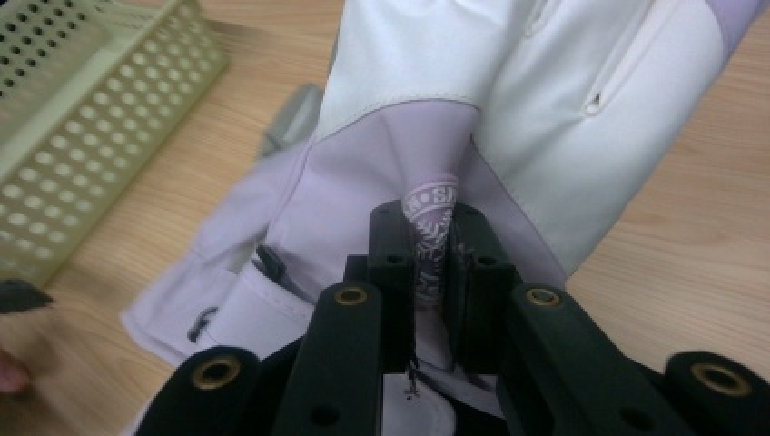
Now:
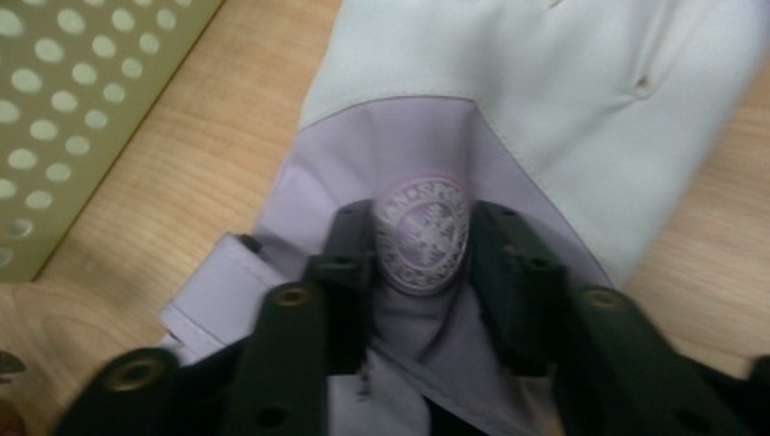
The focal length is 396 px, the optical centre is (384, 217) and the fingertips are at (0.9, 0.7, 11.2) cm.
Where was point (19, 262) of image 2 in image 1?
[37, 274]
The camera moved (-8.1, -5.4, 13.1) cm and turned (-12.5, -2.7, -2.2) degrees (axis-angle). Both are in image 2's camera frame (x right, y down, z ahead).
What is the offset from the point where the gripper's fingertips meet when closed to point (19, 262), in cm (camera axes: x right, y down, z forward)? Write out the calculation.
Same point in image 1: (37, 274)
Lens distortion: small
Corrected for the turn = (37, 274) rotated by (12.5, 2.7, 2.2) degrees = (70, 174)
Parallax in y = 174 - 262 = -88 px
Pixels from centre = 174 - 217 = -43 px
Depth = (focal length × move down - pixels from centre × move ahead) / parallax = (396 × (-5.4) - (-43) × 13.1) / (-88) = (-2138.4 - (-563.3)) / (-88) = -1575.1 / (-88) = 17.9 cm
Right of the camera ≈ -16.7 cm
Down from the camera ≈ 2.1 cm
From the fingertips = (right, down, depth) - fingertips = (-16.7, 2.1, 17.9) - (0.9, 0.7, 11.2) = (-17.6, 1.4, 6.7) cm
Would the fingertips close on that exact spot? no
